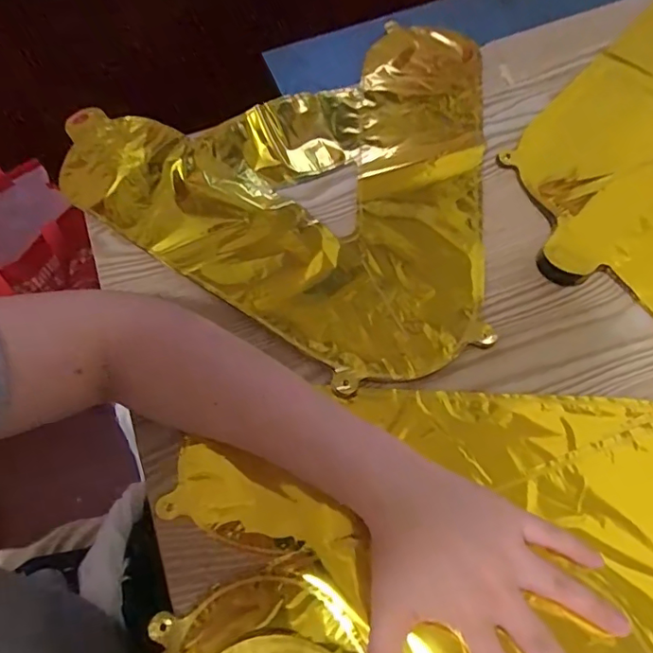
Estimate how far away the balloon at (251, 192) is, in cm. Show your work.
Opposite edges: (58, 181), (482, 181)
Physical size ≈ 34.4 cm
Size in the image = 482 - 58 = 424 px
Focal length ≈ 530 px
Depth = focal length · physical size / size in the image = 530 · 34.4 / 424 = 43.0 cm
